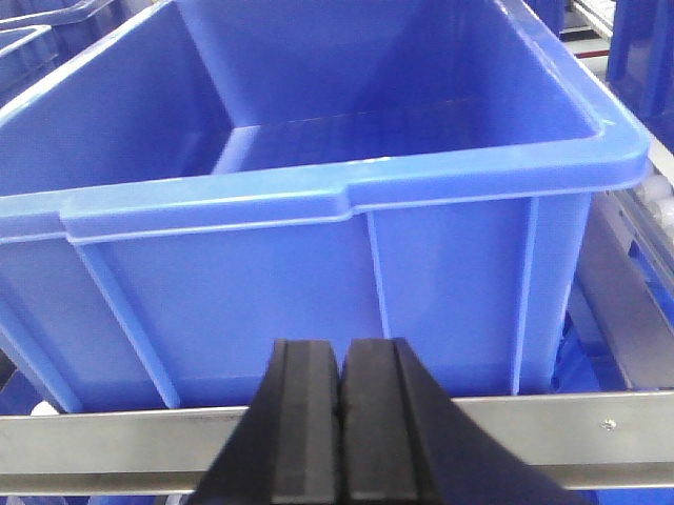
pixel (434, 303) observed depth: 25.8cm
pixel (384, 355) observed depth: 10.3cm
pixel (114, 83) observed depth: 44.8cm
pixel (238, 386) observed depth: 30.4cm
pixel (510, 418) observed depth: 29.6cm
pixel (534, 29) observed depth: 32.0cm
